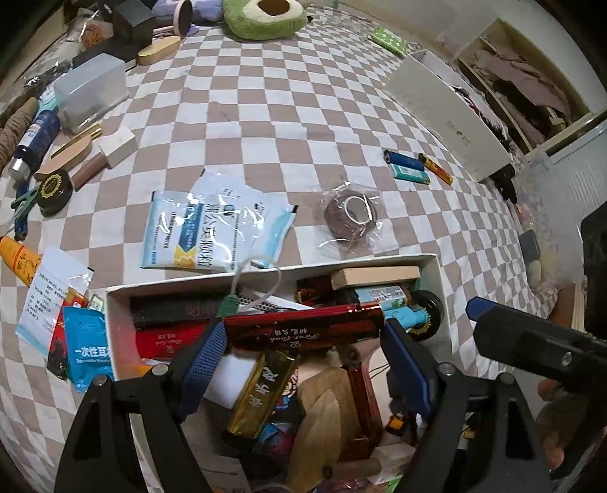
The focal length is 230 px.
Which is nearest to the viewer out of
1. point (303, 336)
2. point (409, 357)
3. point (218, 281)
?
point (409, 357)

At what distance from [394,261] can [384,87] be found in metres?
0.423

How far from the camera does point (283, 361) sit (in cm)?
12.8

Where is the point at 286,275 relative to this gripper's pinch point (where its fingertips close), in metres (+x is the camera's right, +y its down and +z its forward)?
(-0.009, -0.024, 0.024)

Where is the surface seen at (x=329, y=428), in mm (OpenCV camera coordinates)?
(19, 110, 123)

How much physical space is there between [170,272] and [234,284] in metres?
0.072

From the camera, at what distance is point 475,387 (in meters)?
0.056

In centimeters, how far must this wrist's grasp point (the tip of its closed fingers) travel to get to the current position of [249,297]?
4.4

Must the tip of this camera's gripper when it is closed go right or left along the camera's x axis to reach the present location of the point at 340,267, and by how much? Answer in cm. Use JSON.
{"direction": "right", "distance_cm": 2.8}

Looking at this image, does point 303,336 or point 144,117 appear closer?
point 303,336

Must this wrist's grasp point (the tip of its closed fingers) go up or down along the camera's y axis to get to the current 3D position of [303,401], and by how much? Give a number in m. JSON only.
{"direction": "down", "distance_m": 0.059}

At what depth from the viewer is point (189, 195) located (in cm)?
18.0

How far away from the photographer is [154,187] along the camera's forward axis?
0.182 m

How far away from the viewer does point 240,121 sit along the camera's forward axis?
234 mm

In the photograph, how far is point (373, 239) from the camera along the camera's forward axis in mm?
241

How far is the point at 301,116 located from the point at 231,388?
308mm

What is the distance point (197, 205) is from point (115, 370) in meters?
0.143

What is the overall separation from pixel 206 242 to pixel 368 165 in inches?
8.70

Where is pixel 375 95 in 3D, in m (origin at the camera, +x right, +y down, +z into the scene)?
(0.147, -0.324, 0.357)

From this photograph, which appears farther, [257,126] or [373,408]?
[257,126]

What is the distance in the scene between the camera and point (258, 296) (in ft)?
0.523

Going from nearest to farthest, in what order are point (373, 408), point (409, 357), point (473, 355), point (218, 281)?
1. point (409, 357)
2. point (218, 281)
3. point (373, 408)
4. point (473, 355)

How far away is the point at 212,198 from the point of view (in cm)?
18.7

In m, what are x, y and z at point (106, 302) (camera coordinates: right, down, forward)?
(-0.113, 0.025, 0.098)

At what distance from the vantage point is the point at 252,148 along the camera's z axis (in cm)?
22.7

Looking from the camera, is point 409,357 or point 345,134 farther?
point 345,134

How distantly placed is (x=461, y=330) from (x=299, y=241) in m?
0.249
